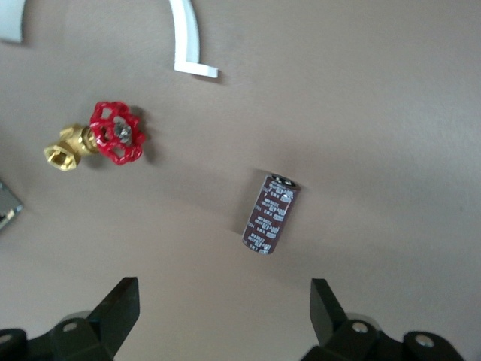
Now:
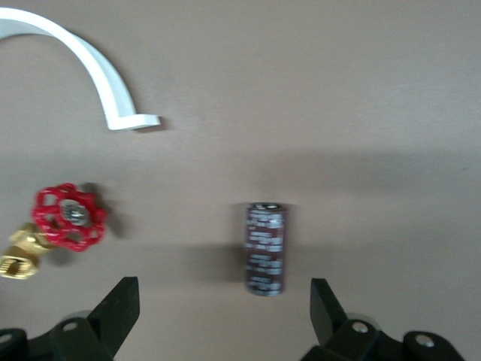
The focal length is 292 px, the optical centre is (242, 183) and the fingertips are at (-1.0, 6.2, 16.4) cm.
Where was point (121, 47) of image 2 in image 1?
out of view
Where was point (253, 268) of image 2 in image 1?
[255, 227]
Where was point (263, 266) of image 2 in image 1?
[263, 228]
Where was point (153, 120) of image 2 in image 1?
[214, 73]
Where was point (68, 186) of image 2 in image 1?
[122, 106]
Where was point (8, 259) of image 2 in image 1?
[55, 151]
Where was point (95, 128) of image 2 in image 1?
[159, 60]
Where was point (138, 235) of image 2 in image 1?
[166, 167]
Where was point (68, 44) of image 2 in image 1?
out of view
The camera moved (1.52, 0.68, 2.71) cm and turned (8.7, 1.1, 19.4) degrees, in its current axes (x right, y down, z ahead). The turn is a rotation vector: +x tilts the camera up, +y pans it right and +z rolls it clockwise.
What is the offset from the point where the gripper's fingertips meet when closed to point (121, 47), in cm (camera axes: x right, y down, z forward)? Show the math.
In image 1: out of view, so can't triangulate
Depth by eye ≈ 21.1 cm
Right of the camera ≈ -8.9 cm
Down from the camera ≈ -9.9 cm
From the fingertips = (right, down, depth) - fingertips = (-8.9, -9.9, 21.1) - (-1.0, 6.2, 16.4) = (-7.9, -16.1, 4.7) cm
Between the fingers? no
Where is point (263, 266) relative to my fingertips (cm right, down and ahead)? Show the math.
In image 1: (263, 228)
Lens distortion: small
With the camera's turn undone = (263, 228) rotated by (-8.7, -1.1, -19.4) degrees = (280, 265)
Shift in x = 280 - 263 = 17 px
Pixels from centre = 280 - 242 = 38 px
Depth = (focal length * move right - pixels from centre * move ahead) / shift = (292 * 1.52 - 38 * 2.71) / 17 = (443.84 - 102.98) / 17 = 340.86 / 17 = 20.1 cm
Right of the camera = (x - centre x) * depth / focal length = (263 - 242) * 20.1 / 292 = 1.4 cm
Down from the camera = (y - centre y) * depth / focal length = (266 - 183) * 20.1 / 292 = 5.7 cm
From the fingertips = (right, down, depth) - fingertips = (1.4, 5.7, 20.1) - (-1.0, 6.2, 16.4) = (2.4, -0.5, 3.7) cm
Between the fingers? no
